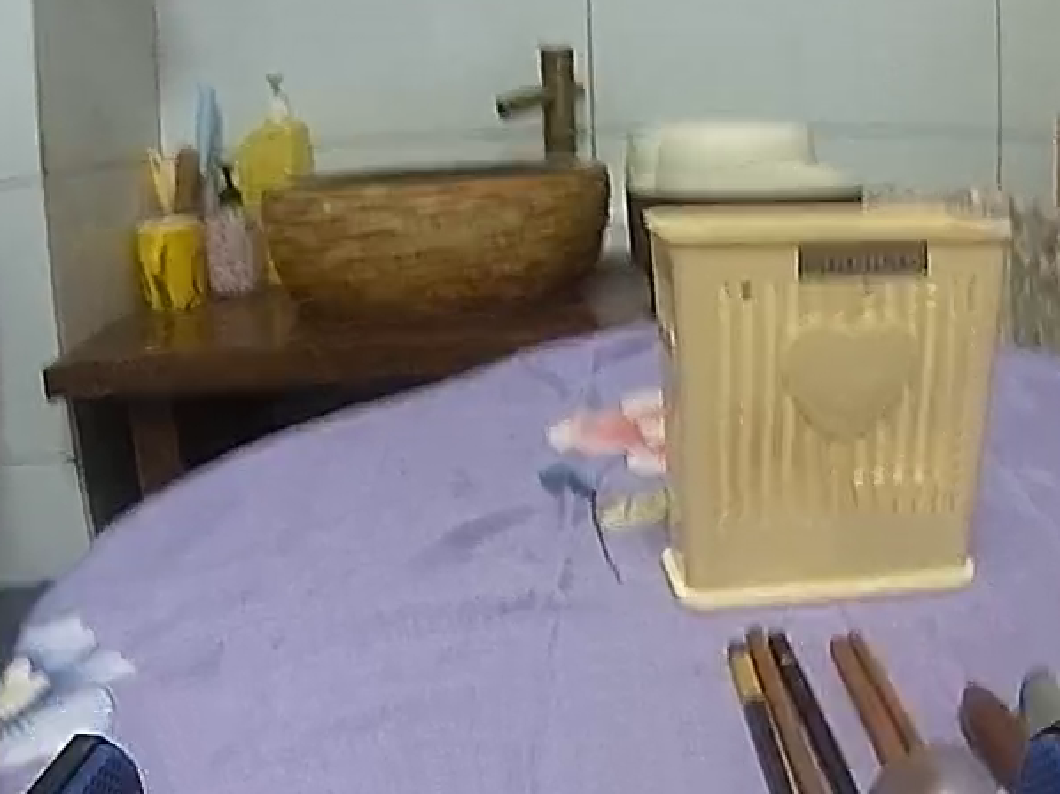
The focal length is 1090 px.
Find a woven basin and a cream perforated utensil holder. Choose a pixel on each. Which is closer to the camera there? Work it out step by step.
Woven basin: at (422, 241), depth: about 102.0 cm
Cream perforated utensil holder: at (826, 337), depth: about 40.9 cm
Compare the depths: 40.9 < 102.0
Closer to the camera: cream perforated utensil holder
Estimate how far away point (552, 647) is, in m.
0.411
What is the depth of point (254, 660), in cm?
40.4
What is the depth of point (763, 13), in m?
1.396
